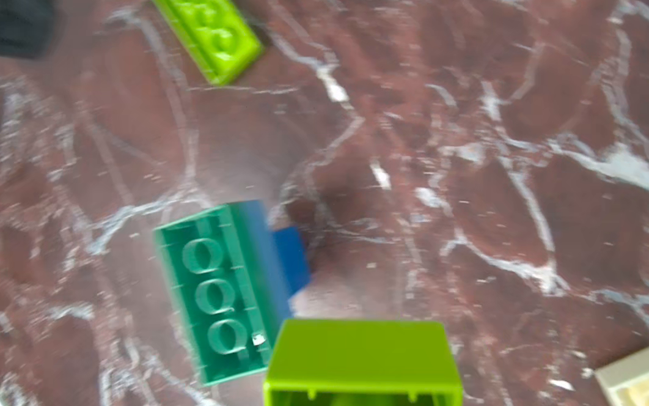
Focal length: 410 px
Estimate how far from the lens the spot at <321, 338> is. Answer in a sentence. As far as I can tell, the spot at <321, 338> is 7.6 centimeters from the camera.
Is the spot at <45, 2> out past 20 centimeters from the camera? nope
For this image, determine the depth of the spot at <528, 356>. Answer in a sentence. Along the camera's viewing axis, the spot at <528, 356> is 21.3 centimeters out.
